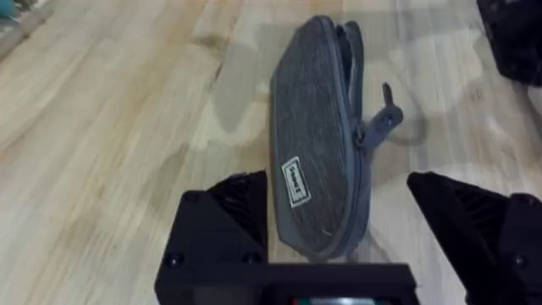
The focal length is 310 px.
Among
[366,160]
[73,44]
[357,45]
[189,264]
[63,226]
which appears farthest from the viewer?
[73,44]

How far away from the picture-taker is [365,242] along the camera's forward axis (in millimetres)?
278

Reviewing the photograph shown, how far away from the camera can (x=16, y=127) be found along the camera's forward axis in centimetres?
27.2

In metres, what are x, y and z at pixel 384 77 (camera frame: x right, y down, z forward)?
(0.149, -0.101, 0.398)

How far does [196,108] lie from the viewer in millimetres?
318

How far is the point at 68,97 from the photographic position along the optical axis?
0.972 feet

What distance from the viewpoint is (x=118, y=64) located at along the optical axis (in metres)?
0.328

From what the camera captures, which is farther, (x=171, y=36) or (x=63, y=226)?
(x=171, y=36)

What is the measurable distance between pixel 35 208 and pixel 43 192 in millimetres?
14

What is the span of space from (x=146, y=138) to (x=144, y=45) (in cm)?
12.5

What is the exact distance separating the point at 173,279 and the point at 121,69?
0.953 feet

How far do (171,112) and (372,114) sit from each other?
0.736 feet

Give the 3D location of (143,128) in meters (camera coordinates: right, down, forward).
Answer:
(-0.119, -0.026, 0.294)

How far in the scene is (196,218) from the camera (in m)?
0.124

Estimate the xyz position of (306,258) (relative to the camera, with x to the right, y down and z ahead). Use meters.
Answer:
(0.032, 0.087, 0.260)

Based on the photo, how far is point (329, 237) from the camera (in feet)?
0.737

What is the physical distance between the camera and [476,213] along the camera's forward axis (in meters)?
0.128

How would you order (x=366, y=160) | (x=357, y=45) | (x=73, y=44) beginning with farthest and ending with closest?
1. (x=73, y=44)
2. (x=357, y=45)
3. (x=366, y=160)

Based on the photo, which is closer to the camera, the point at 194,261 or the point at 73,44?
the point at 194,261

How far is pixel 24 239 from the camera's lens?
22.9 centimetres

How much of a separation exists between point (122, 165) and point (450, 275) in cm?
30.9

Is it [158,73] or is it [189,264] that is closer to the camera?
[189,264]
